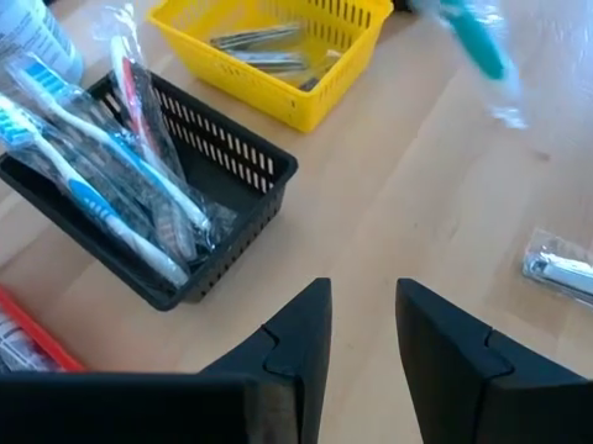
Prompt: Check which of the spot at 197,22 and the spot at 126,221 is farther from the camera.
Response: spot at 197,22

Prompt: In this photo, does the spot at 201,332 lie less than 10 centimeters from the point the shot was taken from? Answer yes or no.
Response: No.

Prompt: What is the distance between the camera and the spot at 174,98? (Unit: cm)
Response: 27.5

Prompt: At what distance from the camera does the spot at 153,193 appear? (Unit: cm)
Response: 25.2

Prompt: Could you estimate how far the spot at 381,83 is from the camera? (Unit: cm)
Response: 33.0

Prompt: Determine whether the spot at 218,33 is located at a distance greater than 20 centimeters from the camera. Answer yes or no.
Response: Yes.

